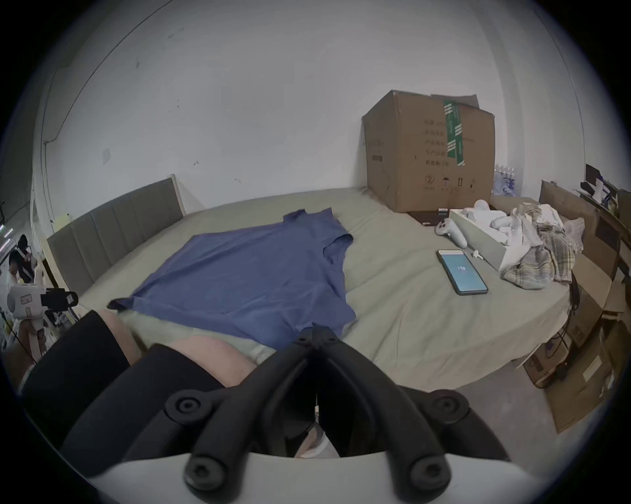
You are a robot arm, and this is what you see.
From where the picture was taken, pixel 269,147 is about 1120 millimetres away.
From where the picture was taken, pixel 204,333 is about 280 millimetres away.
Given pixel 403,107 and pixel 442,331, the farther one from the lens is pixel 403,107.
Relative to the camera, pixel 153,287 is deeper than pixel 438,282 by 86 millimetres.
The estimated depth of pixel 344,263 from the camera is 420 millimetres.
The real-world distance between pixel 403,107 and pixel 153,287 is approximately 1017 millimetres.
